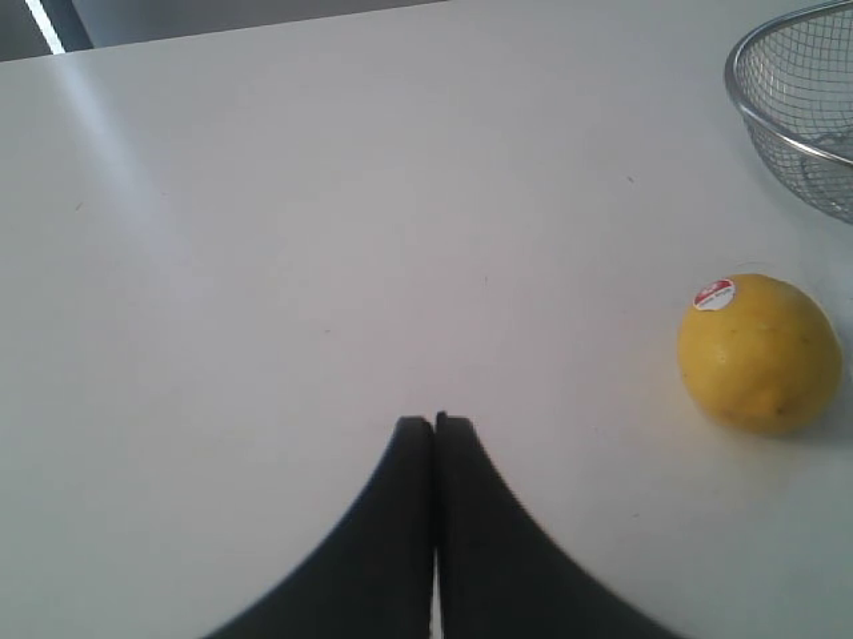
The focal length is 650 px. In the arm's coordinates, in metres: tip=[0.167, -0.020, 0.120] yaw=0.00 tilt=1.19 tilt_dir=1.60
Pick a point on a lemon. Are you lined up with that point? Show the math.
Lemon: pixel (760, 352)
Where the gripper would land if lowered straight down: below the image
Offset right in the image ≈ 0.115 m
Offset up in the image ≈ 0.096 m
Image right, in the arm's axes = (cos(yaw), sin(yaw)) = (cos(0.00), sin(0.00)) = (1.000, 0.000)
Image up, in the arm's axes = (-sin(yaw), cos(yaw)) = (0.000, 1.000)
Move = offset right * image right + offset up * image up = 0.115 * (1.000, 0.000) + 0.096 * (0.000, 1.000) = (0.115, 0.096) m
Target = tip + move = (0.167, -0.020) + (0.115, 0.096) = (0.282, 0.076) m
Length of the move = sqrt(0.115^2 + 0.096^2) = 0.150 m
Lined up (within 0.02 m)? 0.150 >= 0.02, so no
